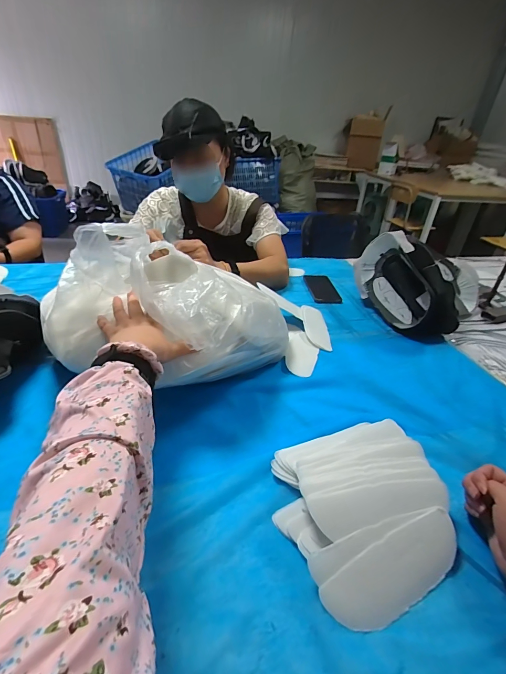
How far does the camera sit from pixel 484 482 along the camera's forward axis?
38.1cm

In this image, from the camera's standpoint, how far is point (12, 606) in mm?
144

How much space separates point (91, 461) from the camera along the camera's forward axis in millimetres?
217

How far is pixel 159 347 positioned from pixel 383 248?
64.3cm

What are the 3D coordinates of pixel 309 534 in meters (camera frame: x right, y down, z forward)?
(0.064, 0.223, 0.380)

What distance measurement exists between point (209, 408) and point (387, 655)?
0.35 m

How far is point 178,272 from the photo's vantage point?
0.57m

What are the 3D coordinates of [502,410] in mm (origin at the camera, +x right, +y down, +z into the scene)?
(411, 121, 555)

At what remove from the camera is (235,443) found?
482 mm

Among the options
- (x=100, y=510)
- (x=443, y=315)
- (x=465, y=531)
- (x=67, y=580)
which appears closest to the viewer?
(x=67, y=580)

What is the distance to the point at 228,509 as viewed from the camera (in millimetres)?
410

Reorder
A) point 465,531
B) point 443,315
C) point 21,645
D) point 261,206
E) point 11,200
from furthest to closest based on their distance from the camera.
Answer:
point 11,200, point 261,206, point 443,315, point 465,531, point 21,645

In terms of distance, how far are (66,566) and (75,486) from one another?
0.04m

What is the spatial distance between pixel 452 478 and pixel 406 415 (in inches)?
4.56

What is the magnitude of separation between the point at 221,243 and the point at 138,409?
80.8 cm

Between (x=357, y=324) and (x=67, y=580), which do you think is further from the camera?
(x=357, y=324)

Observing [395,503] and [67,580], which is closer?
[67,580]

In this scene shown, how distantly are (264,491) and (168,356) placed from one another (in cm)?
21.4

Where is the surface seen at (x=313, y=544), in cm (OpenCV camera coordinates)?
(6.6, 22.8, 36.9)

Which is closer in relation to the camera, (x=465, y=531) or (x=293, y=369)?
(x=465, y=531)

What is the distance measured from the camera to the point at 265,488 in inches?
17.16

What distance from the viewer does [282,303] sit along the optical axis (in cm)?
78.1

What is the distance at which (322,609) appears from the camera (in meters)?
0.33
